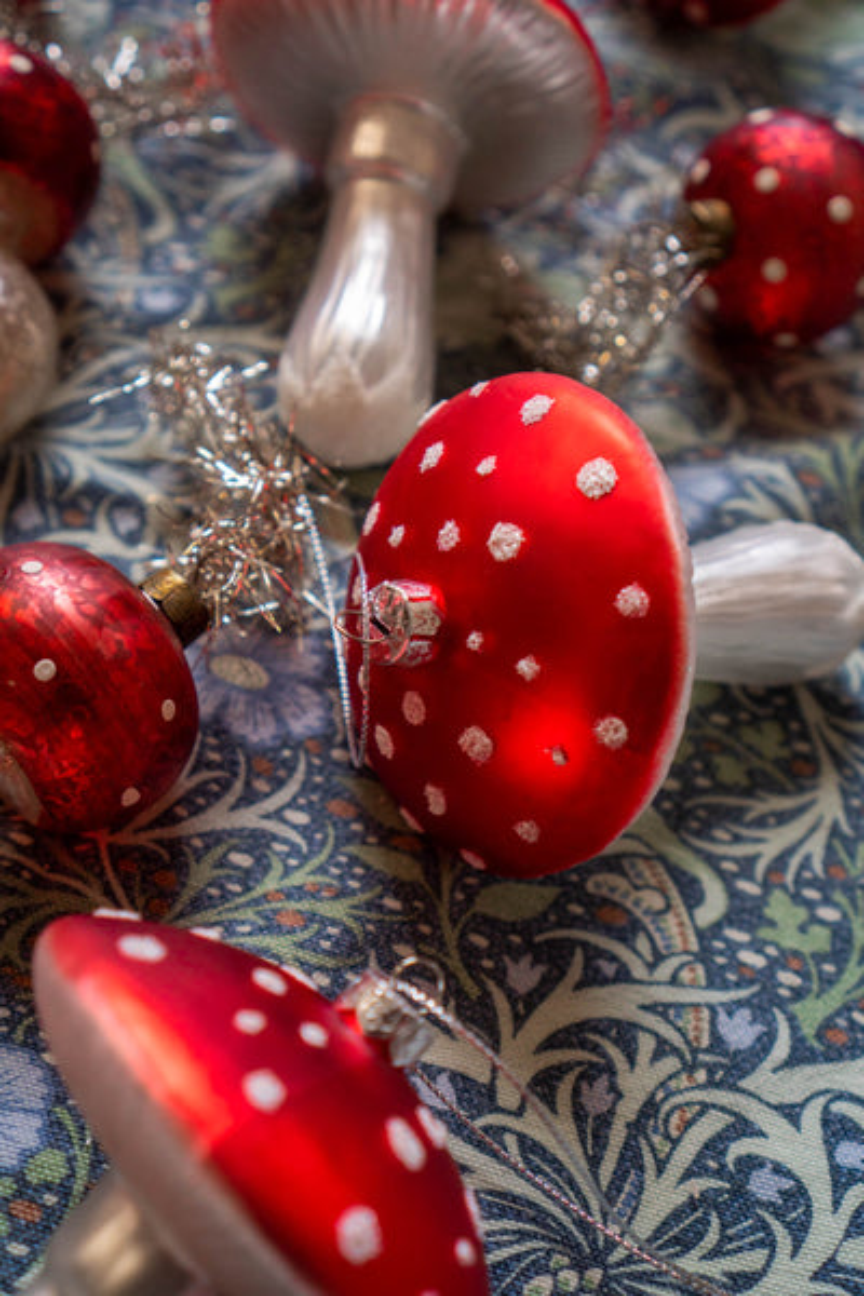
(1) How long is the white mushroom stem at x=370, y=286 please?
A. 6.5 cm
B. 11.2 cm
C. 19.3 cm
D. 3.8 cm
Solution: A.
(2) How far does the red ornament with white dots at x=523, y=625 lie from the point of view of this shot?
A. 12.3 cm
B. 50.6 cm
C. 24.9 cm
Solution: C.
